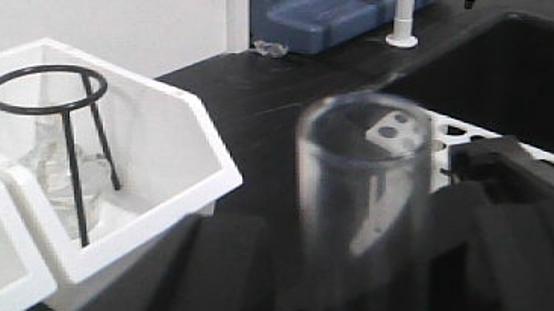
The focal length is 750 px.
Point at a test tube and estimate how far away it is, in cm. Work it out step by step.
Position in the image: (362, 141)
Opposite edges: (306, 276), (426, 276)
Size in the image = 426 − 306 = 120 px
Real size ≈ 1.9 cm
Distance = focal length × real size ÷ size in the image = 750 × 1.9 ÷ 120 = 11.9 cm
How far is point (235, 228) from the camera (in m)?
0.111
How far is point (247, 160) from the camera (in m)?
0.718
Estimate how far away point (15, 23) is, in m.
0.706
